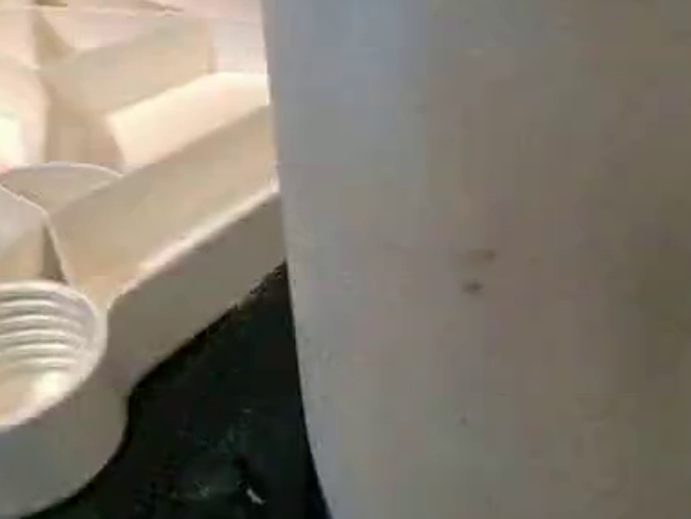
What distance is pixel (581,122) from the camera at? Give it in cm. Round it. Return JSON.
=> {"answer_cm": 5}
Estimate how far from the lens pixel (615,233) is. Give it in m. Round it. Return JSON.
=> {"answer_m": 0.05}
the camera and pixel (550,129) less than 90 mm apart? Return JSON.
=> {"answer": true}
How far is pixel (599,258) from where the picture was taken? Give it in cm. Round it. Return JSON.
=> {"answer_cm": 5}
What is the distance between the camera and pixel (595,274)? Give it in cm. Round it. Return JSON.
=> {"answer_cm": 5}
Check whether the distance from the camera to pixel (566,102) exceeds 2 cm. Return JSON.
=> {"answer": true}
